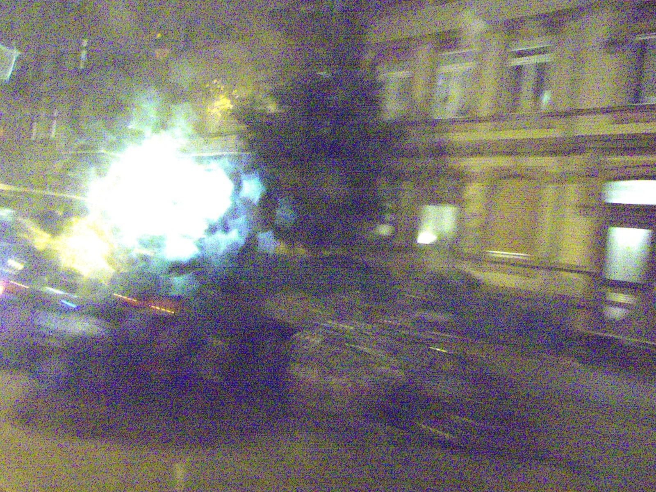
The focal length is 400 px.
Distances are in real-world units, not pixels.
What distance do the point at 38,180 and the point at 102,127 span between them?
644 cm

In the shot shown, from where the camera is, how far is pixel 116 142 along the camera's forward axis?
65.0 feet

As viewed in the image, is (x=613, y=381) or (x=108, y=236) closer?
(x=108, y=236)

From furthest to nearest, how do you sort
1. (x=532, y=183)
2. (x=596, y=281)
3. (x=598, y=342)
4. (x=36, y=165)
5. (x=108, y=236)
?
(x=36, y=165), (x=532, y=183), (x=596, y=281), (x=598, y=342), (x=108, y=236)

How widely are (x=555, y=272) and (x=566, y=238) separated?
2.73 feet

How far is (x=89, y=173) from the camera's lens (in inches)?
826

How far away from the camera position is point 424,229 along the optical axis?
12021 mm

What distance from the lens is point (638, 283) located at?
9.21 meters

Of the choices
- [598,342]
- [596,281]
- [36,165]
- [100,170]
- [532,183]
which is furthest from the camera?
[36,165]

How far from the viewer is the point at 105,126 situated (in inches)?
828

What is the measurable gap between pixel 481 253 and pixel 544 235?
154 cm

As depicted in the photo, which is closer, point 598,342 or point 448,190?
point 598,342

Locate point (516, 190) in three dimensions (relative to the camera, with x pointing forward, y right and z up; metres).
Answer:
(10.67, 4.97, 1.40)

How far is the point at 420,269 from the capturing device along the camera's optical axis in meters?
8.30

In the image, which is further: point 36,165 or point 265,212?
point 36,165

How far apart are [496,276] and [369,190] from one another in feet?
13.8

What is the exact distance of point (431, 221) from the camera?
11.9 m

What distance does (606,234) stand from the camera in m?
9.60

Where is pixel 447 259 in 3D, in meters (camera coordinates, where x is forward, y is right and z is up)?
(11.24, 3.34, -0.35)

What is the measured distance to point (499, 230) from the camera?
1079 centimetres

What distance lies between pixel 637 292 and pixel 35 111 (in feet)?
102

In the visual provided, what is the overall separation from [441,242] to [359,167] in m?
3.94

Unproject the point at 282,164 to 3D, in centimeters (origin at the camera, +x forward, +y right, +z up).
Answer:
(1057, -117, 205)
